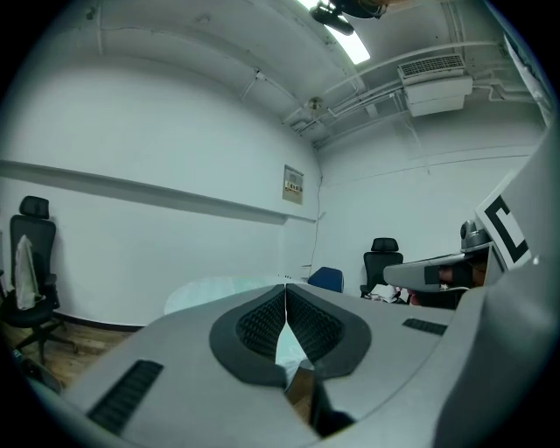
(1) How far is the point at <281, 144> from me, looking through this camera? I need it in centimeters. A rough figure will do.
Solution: 181 centimeters
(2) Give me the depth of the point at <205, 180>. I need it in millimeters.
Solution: 1118 millimeters
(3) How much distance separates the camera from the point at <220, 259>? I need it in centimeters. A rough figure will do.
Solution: 132 centimeters
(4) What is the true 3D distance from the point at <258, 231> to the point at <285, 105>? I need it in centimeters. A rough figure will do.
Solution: 189 centimeters
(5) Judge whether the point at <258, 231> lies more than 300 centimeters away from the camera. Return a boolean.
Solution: false
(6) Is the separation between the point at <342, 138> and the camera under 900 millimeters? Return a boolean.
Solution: false
